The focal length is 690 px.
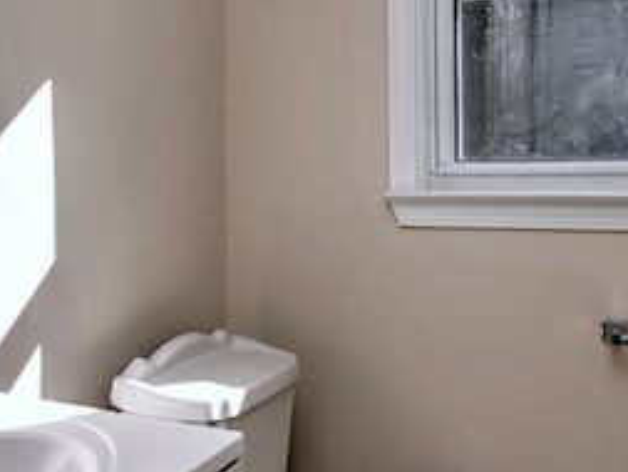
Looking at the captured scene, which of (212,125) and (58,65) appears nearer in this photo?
(58,65)

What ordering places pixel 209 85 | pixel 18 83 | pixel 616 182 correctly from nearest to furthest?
1. pixel 18 83
2. pixel 616 182
3. pixel 209 85

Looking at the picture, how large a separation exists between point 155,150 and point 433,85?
645 mm

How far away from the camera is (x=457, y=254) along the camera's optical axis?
155 cm

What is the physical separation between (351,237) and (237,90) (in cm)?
48

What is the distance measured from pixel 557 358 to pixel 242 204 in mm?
836

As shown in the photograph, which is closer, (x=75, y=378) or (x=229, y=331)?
(x=75, y=378)

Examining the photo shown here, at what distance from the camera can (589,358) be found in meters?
1.45

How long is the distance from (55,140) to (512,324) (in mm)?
1000

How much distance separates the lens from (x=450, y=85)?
1.59 m

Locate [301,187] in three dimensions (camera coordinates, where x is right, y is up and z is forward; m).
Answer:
(-0.02, 0.13, 1.70)

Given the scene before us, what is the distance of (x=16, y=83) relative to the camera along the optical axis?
3.89 feet

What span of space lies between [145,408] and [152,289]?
0.31 m

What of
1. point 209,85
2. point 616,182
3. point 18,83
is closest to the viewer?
point 18,83

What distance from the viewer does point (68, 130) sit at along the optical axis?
1.30 m

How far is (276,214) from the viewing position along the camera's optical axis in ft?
5.68

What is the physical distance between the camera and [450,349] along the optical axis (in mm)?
1579

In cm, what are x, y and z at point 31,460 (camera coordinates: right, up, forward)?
(-33, -26, 90)

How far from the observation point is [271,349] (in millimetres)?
1611

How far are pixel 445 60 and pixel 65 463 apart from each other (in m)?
1.15

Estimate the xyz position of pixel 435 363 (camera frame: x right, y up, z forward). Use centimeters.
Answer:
(29, -29, 160)

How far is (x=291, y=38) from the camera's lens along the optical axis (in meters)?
1.67
